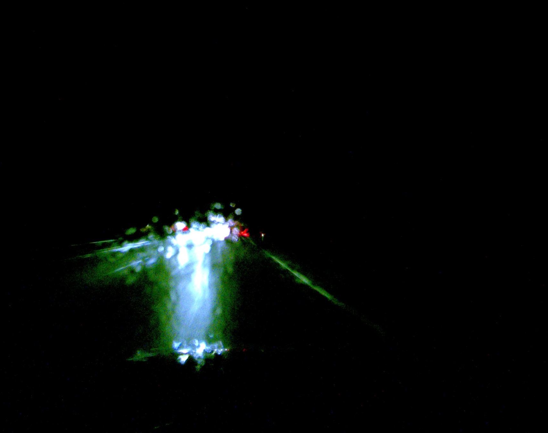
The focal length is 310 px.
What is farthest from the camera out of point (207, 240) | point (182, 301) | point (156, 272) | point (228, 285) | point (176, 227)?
point (176, 227)

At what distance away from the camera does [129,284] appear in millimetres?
7618

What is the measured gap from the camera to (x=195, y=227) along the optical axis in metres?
27.7

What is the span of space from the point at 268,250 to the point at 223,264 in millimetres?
5896

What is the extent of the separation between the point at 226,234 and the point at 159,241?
6122mm

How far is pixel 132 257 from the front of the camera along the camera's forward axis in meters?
16.7

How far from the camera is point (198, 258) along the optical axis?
1348 cm

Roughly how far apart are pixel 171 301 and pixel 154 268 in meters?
5.40

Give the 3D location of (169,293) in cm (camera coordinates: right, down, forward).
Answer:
(-232, 171, 667)

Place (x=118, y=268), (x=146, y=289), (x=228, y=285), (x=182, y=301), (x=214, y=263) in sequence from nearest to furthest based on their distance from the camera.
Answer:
(x=182, y=301), (x=146, y=289), (x=228, y=285), (x=118, y=268), (x=214, y=263)

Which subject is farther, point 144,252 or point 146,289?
point 144,252

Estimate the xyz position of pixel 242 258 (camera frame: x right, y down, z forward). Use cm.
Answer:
(-144, 190, 1401)

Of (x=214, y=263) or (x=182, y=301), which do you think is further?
(x=214, y=263)

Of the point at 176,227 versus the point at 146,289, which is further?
the point at 176,227

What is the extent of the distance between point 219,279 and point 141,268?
4.42 metres

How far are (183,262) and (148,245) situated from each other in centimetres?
1281

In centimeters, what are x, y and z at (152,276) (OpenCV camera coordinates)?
(-355, 174, 869)

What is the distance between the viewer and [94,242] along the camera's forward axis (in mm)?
15959

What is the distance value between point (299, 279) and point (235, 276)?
5.96 feet

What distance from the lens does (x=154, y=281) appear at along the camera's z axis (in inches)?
317

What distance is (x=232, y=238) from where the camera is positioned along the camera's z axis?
2851 centimetres

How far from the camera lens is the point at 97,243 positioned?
16.3m

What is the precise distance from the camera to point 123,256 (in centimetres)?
1542
